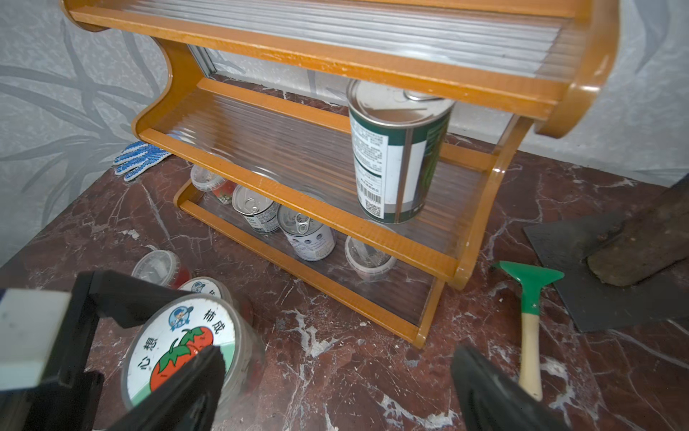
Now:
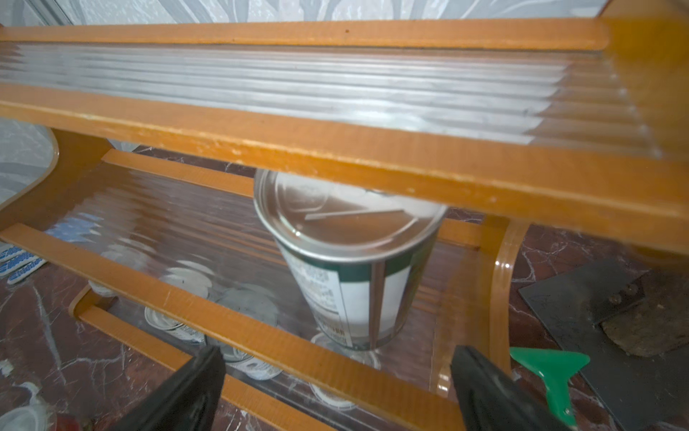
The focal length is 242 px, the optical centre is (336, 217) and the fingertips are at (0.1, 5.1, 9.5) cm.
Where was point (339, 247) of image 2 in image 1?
[389, 121]
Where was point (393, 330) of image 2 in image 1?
[411, 206]
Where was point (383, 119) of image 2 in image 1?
[424, 56]
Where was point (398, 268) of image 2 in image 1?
[420, 139]
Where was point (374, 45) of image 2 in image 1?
[425, 5]
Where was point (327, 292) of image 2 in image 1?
[379, 155]
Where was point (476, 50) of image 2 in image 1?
[493, 13]
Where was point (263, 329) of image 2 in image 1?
[324, 206]
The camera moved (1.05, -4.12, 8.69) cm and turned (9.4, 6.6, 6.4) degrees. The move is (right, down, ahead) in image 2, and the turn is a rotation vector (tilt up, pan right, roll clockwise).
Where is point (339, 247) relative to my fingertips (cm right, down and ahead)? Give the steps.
Same point in image 1: (389, 121)
Lens distortion: small, but non-square pixels can throw off triangulation
Depth ≈ 7.5 cm
Right of the camera = (x - centre x) · depth / focal length = (339 - 336) · 7.5 / 242 = 0.1 cm
Down from the camera = (y - centre y) · depth / focal length = (247 - 217) · 7.5 / 242 = 0.9 cm
Offset = (right, down, depth) - fingertips = (0.1, 0.9, 7.5) - (0.1, 5.1, 9.5) = (0.0, -4.2, -2.0) cm
Is that point where the fingertips would close? no
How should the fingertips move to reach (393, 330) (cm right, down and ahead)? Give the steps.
Same point in image 1: (411, 206)
Lens distortion: small, but non-square pixels can throw off triangulation
Depth ≈ 14.6 cm
Right of the camera ≈ 3.4 cm
Down from the camera ≈ 6.4 cm
Offset = (right, down, depth) - fingertips = (3.4, 6.4, 14.6) - (0.1, 5.1, 9.5) = (3.3, 1.3, 5.1) cm
Is that point where the fingertips would close? no
